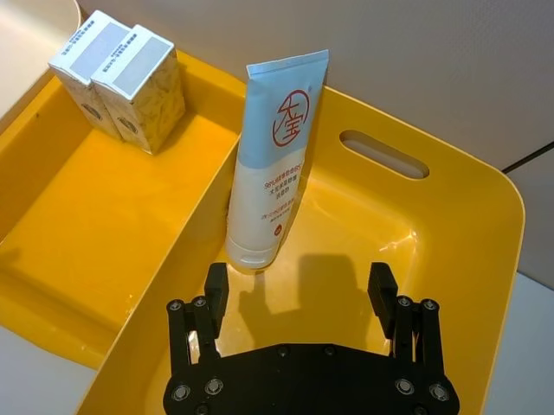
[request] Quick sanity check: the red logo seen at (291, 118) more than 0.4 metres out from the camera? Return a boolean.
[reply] false
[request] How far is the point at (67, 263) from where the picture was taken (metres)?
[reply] 0.308 metres or so.
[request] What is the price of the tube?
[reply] The photo cannot tell.
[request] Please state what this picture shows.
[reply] The picture shows a white and light blue tube with red markings leaning inside a yellow bin, with a black gripper in the foreground and two small boxes in an adjacent yellow bin.
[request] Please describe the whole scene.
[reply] Two yellow bins stand side by side against a pale grey surface. The bin on the right holds an upright white and light blue tube with red printing, while the one on the left holds two small patterned boxes with pale tops. The black fingers of a gripper extend into view from the bottom edge.
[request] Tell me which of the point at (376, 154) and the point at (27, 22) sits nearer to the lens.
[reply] The point at (376, 154) is closer to the camera.
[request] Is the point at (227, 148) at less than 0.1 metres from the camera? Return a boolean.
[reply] false
